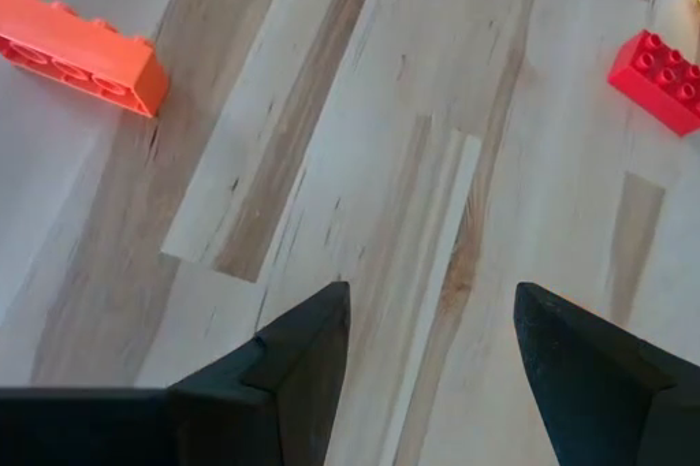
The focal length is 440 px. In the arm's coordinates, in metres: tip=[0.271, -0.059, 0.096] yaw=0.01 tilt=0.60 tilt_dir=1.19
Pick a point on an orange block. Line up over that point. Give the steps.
Orange block: pixel (73, 48)
Spot straight below the gripper: (362, 312)
Gap right in the picture ≈ -0.124 m
Gap up in the picture ≈ 0.100 m
Picture right, in the arm's axes = (cos(yaw), sin(yaw)) = (cos(0.01), sin(0.01)) = (1.000, 0.010)
Picture up, in the arm's axes = (-sin(yaw), cos(yaw)) = (-0.010, 1.000)
Move = gap right · picture right + gap up · picture up = -0.124 · (1.000, 0.010) + 0.100 · (-0.010, 1.000) = (-0.125, 0.099) m
Goal = tip + move = (0.271, -0.059) + (-0.125, 0.099) = (0.146, 0.040) m
Length of the move = √((-0.125)² + 0.099²) = 0.159 m
Lined up before the move (within 0.02 m)? 0.159 ≥ 0.02, so no
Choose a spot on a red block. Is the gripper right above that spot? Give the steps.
Red block: pixel (659, 79)
Spot straight below the gripper: (362, 312)
Gap right in the picture ≈ 0.171 m
Gap up in the picture ≈ 0.135 m
Picture right, in the arm's axes = (cos(yaw), sin(yaw)) = (cos(0.01), sin(0.01)) = (1.000, 0.010)
Picture up, in the arm's axes = (-sin(yaw), cos(yaw)) = (-0.010, 1.000)
Move = gap right · picture right + gap up · picture up = 0.171 · (1.000, 0.010) + 0.135 · (-0.010, 1.000) = (0.170, 0.137) m
Goal = tip + move = (0.271, -0.059) + (0.170, 0.137) = (0.441, 0.078) m
Length of the move = √(0.170² + 0.137²) = 0.218 m
Lined up (within 0.02 m)? 0.218 ≥ 0.02, so no
